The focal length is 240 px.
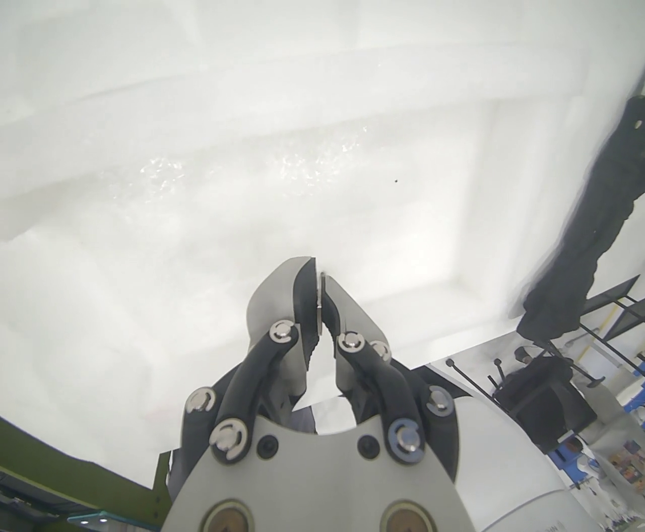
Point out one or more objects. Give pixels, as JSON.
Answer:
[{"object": "thin key", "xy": [320, 305]}]

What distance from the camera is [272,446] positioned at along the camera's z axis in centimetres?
6.1

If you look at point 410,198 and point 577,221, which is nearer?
point 410,198

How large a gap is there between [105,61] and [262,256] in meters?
0.115

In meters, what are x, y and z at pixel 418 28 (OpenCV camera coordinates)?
(0.048, -0.120, 0.107)

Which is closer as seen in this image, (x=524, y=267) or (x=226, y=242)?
(x=226, y=242)

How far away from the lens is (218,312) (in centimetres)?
17.6

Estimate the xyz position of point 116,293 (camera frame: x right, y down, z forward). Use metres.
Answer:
(-0.128, 0.010, 0.147)

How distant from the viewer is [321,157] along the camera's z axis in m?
0.133

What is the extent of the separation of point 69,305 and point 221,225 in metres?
0.111

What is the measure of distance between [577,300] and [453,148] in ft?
0.763

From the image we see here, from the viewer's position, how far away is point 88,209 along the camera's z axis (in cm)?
11.7

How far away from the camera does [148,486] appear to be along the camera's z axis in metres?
0.433

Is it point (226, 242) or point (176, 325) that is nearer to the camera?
point (226, 242)

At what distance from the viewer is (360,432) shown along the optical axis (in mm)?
62

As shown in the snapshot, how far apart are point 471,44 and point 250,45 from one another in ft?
0.371

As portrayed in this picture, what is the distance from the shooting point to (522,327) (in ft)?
0.881

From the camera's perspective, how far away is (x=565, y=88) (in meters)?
0.138
